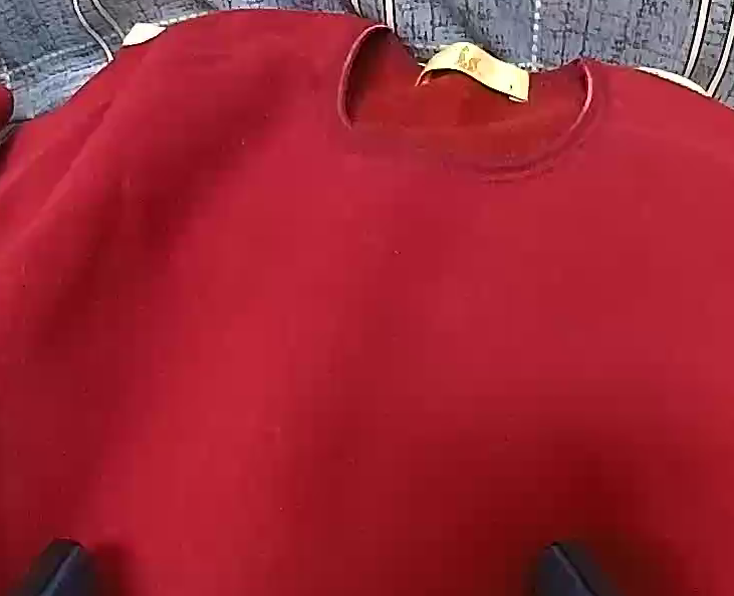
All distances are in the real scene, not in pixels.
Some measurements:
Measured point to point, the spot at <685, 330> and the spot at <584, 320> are 2.6cm apart.
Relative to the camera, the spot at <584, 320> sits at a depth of 13.3cm.
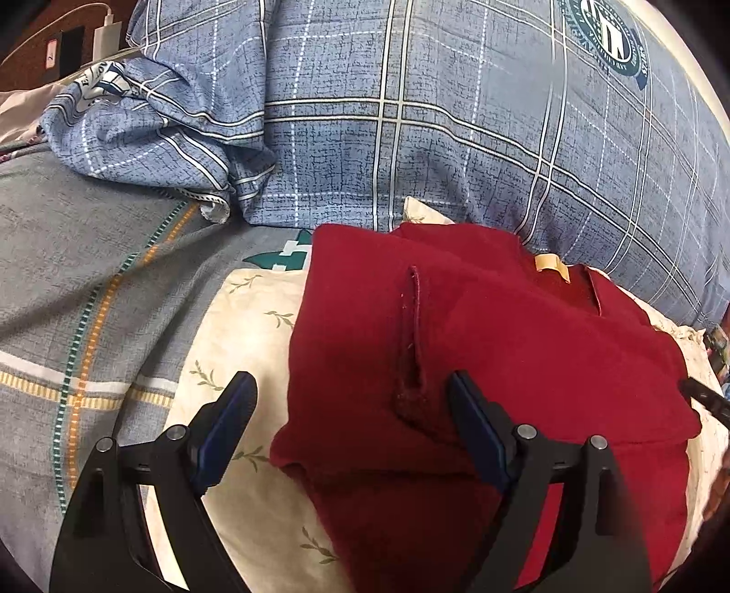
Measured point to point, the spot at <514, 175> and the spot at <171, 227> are 27.0cm apart.
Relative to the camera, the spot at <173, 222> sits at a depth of 16.1cm.
